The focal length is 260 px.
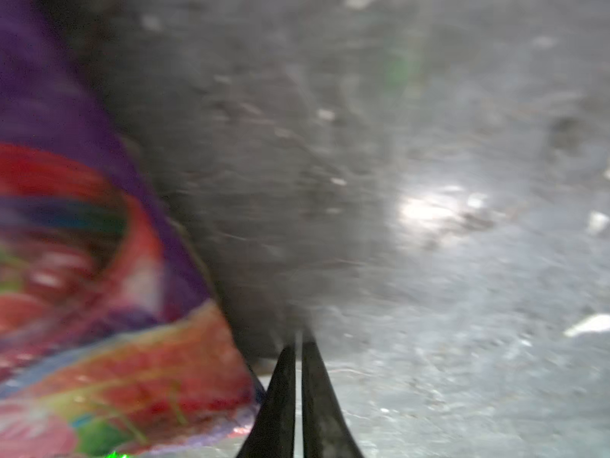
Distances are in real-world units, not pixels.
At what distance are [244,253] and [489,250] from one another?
0.219 feet

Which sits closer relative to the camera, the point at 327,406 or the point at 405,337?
the point at 327,406

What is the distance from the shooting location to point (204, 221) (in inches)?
2.75

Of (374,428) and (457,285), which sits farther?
(374,428)

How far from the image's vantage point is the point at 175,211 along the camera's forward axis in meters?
0.069

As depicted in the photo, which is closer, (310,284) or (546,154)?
(546,154)

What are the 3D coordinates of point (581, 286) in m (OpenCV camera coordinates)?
(0.077, 0.015, 0.075)

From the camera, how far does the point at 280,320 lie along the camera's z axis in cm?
9.0

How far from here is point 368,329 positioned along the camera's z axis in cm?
8.9

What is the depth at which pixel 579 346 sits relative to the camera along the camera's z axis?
0.088 m

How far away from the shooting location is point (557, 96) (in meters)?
0.050

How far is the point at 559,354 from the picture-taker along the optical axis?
91 mm

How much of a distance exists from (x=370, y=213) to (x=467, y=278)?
3.5cm

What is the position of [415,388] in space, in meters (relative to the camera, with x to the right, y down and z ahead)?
(0.044, 0.059, 0.106)

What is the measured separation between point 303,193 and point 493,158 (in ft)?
0.141

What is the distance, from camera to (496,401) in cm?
10.8

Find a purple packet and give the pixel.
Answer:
(51,277)

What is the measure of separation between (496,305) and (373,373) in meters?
0.049
